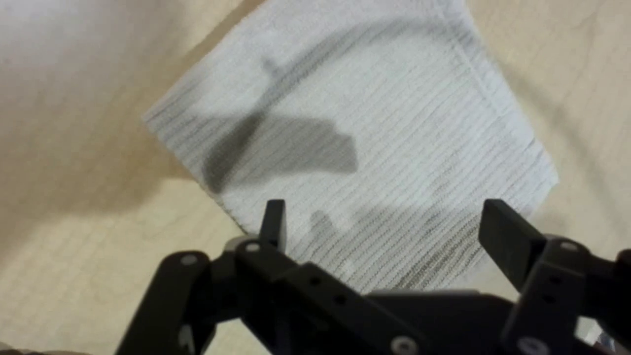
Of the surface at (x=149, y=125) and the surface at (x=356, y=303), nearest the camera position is the surface at (x=356, y=303).
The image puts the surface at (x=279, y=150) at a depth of 21.1cm.
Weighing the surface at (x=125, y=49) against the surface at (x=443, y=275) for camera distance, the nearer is the surface at (x=125, y=49).
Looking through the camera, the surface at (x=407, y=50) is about 21.9cm away.
